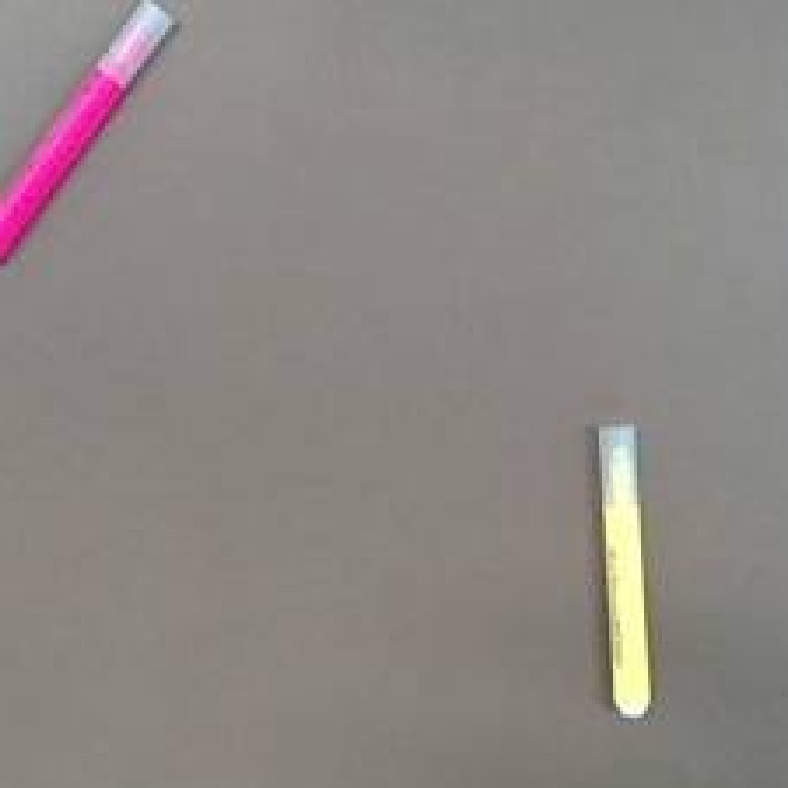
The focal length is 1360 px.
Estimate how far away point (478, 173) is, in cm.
58.6
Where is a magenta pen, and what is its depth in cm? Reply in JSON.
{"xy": [141, 36], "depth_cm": 57.2}
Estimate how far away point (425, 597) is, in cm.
61.1
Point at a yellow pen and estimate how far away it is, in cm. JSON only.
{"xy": [614, 443], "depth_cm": 60.0}
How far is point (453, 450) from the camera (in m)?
0.602
